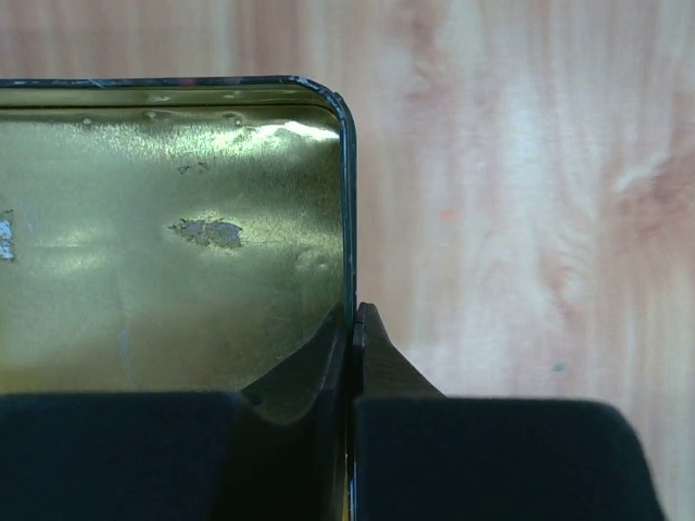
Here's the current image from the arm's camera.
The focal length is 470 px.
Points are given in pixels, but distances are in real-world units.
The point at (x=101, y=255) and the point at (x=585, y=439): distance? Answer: 6.9in
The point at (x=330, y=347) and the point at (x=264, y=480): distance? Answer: 2.5in
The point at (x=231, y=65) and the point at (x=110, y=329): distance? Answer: 4.1in
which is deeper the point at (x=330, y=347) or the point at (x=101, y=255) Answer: The point at (x=101, y=255)
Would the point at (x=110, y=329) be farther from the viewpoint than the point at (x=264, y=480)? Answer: Yes
